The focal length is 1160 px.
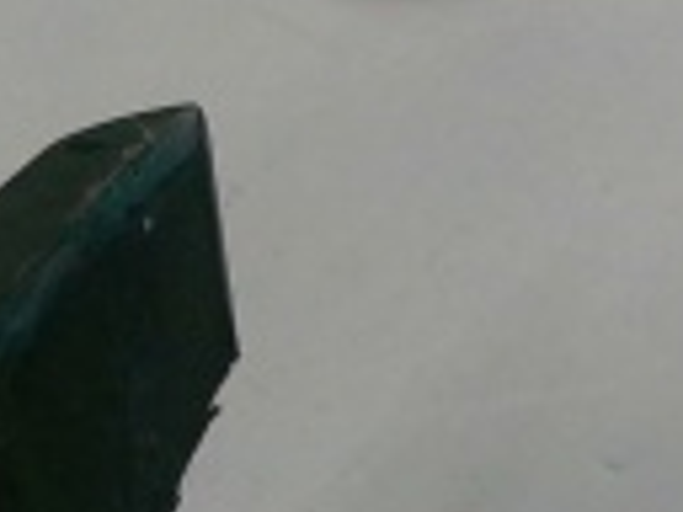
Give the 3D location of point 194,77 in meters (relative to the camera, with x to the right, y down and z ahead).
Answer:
(-0.028, -0.036, 0.247)

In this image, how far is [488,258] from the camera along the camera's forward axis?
18.1cm

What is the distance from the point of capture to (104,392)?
0.088m

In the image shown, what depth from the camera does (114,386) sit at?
0.089 meters

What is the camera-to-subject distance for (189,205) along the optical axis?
0.104m

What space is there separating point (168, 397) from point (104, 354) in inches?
0.46

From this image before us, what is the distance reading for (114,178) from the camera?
0.096m

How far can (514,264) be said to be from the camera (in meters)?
0.178

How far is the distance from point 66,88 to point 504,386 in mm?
139

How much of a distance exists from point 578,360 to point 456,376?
1.9cm

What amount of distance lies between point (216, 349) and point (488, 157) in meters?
0.096

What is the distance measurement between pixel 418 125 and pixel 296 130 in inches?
1.02

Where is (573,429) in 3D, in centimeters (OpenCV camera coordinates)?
(3.2, 2.4, 15.6)

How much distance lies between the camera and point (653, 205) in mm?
172

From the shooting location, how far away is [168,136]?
105 millimetres

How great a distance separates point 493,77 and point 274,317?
0.057 meters

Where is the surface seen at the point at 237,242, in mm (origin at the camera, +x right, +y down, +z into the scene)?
(-17, -2, 211)

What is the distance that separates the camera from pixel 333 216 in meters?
0.203
